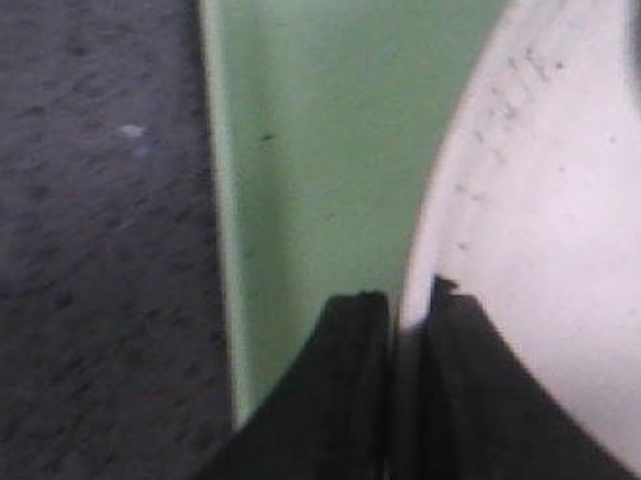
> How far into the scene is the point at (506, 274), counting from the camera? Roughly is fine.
About 6 in.
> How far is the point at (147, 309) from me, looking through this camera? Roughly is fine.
Roughly 8 in.
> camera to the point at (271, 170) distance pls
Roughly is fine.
I'd estimate 8 in.
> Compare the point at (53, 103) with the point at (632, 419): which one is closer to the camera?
The point at (632, 419) is nearer the lens.
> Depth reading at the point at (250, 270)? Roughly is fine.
Depth: 8 in.
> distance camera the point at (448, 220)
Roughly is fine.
The depth is 5 in.
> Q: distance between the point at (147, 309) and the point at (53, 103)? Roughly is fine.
The distance is about 2 in.
